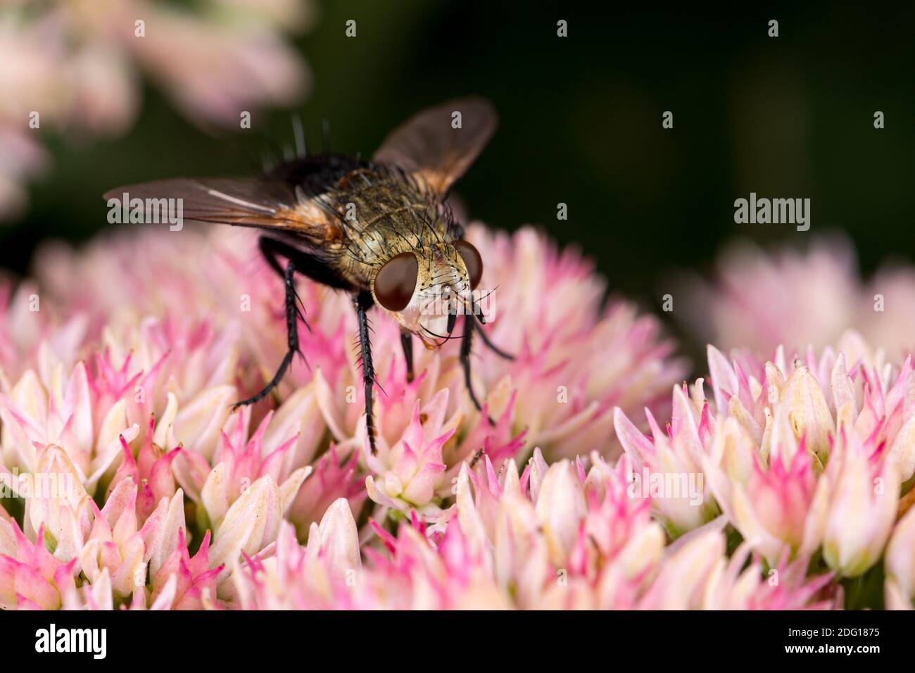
sensor-to-pink flower at (x=412, y=460) distance:
0.049 m
the fly at (x=363, y=233) distance from viewpoint:
0.055 m
